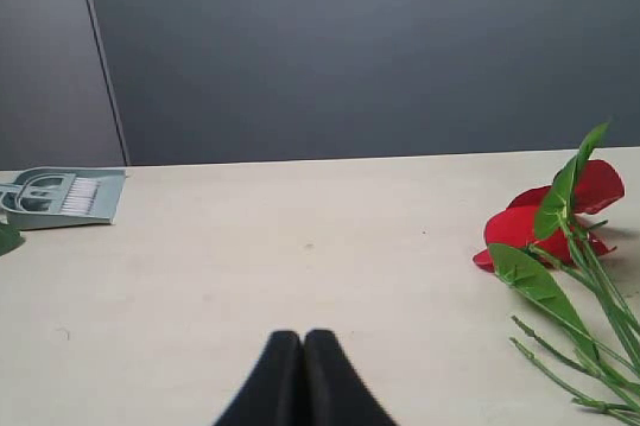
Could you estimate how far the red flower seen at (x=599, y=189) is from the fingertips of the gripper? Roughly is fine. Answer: About 43 cm straight-line.
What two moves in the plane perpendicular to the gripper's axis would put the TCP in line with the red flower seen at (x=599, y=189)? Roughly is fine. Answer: Move 24 cm right and 7 cm down.
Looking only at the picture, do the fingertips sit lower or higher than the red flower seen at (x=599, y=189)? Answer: The fingertips are lower in the picture.
